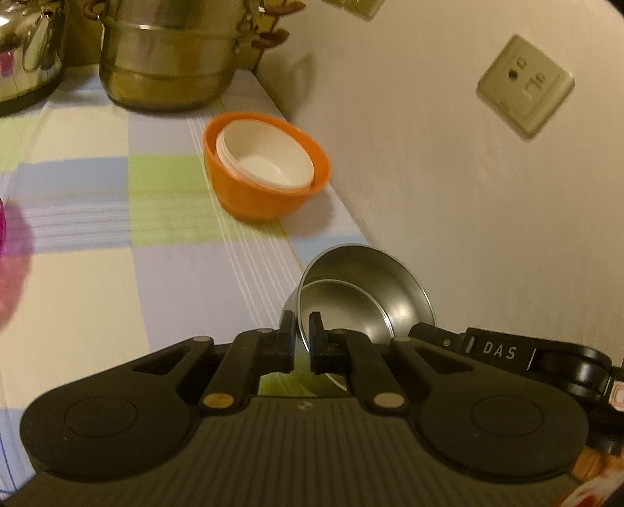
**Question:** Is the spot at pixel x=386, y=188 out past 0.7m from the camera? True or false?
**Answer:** false

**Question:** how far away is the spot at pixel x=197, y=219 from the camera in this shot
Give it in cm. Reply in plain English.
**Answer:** The spot at pixel x=197, y=219 lies at roughly 30.5cm from the camera.

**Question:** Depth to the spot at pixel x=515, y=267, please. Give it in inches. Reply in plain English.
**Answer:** From the lens, the spot at pixel x=515, y=267 is about 9.4in away.

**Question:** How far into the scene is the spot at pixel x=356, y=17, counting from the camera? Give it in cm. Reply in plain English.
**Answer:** The spot at pixel x=356, y=17 has a depth from the camera of 36.1cm.

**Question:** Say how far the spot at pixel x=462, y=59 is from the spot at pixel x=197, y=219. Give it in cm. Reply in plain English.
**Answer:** The segment joining the spot at pixel x=462, y=59 and the spot at pixel x=197, y=219 has a length of 35.7cm.

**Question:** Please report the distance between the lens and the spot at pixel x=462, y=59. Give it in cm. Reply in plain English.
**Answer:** In this image, the depth of the spot at pixel x=462, y=59 is roughly 24.7cm.

